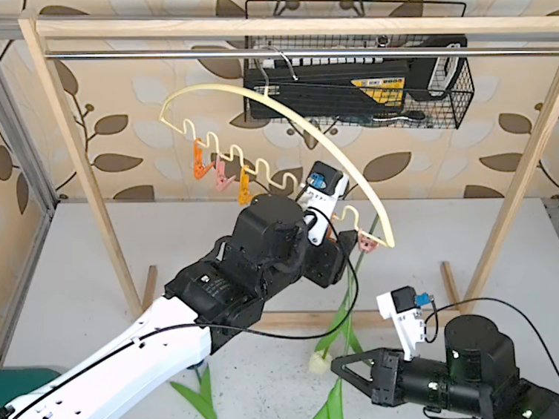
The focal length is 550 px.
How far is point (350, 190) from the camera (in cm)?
124.9
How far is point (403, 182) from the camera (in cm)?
122.1
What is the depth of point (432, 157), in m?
1.169
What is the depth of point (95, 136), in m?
1.133
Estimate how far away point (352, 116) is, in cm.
89.1
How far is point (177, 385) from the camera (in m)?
0.938
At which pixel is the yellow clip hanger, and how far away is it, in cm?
(205, 147), 79.6 cm
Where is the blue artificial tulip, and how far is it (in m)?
(202, 397), 0.925 m
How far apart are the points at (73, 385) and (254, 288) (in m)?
0.195
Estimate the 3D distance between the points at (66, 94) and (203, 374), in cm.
59.4
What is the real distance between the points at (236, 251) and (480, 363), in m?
0.284
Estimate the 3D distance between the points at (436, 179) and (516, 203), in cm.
46.3
